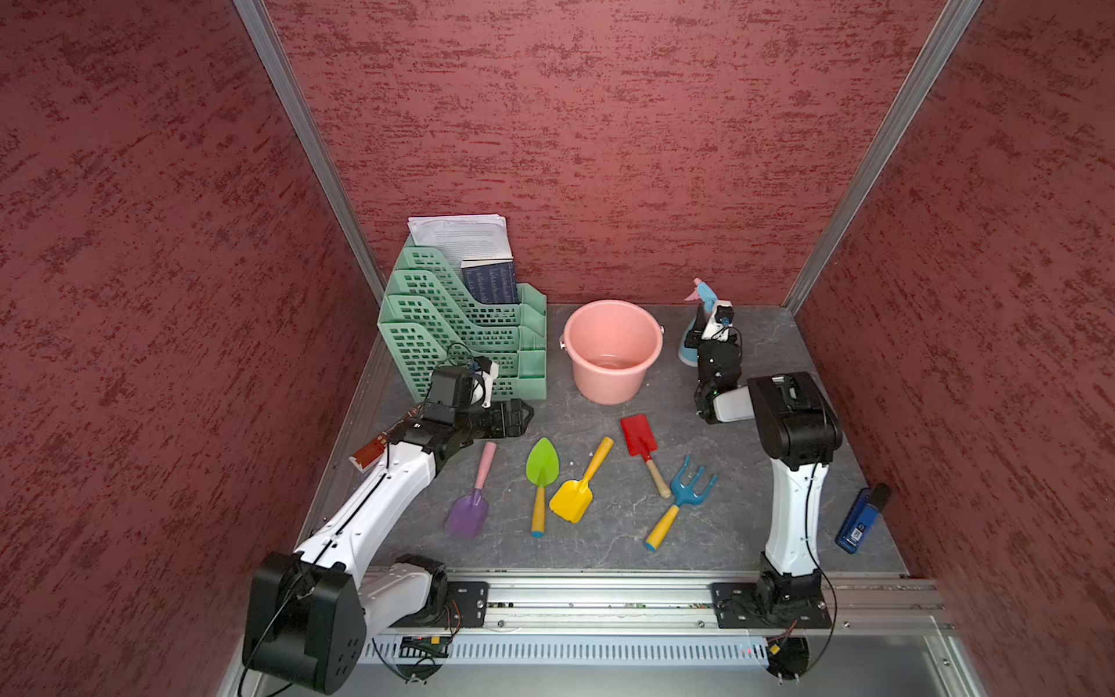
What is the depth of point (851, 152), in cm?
91.8
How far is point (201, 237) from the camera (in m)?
0.634
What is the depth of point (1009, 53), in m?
0.650
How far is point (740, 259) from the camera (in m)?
1.138
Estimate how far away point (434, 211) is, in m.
1.027
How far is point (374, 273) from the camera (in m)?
1.145
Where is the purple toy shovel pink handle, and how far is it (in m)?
(464, 516), 0.850 m
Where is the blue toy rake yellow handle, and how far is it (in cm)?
(684, 496), 88.6 cm
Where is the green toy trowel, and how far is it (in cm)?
(542, 460), 92.7 cm
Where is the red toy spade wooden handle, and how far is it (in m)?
(641, 441), 0.962 m
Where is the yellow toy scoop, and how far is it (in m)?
(571, 500), 0.869 m
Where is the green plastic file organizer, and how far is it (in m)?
(427, 322), 0.922 m
